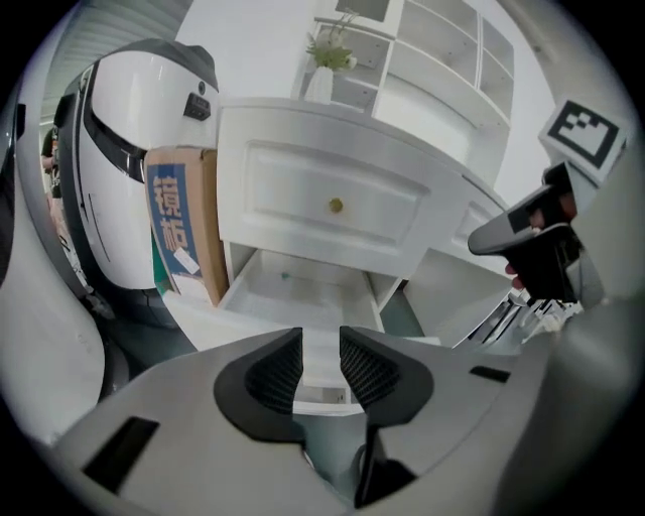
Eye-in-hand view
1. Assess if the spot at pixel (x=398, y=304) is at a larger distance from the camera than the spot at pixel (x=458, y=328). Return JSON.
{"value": true}
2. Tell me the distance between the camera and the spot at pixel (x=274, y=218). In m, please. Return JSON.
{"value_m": 0.236}
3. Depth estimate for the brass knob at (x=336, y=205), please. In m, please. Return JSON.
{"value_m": 0.201}
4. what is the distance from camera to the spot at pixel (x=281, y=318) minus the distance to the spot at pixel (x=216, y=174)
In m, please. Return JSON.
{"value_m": 0.165}
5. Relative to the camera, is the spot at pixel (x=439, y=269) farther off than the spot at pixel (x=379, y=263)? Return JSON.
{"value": true}
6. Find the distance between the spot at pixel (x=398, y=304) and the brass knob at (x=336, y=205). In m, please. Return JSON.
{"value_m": 1.044}
